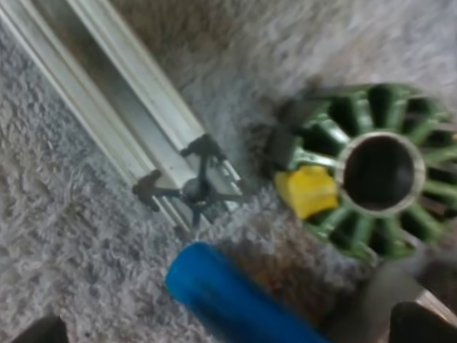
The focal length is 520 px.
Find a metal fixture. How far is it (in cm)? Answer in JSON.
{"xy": [64, 21], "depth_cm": 12.7}
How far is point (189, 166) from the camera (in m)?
0.134
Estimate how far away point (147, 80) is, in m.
0.125
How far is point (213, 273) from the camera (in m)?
0.134
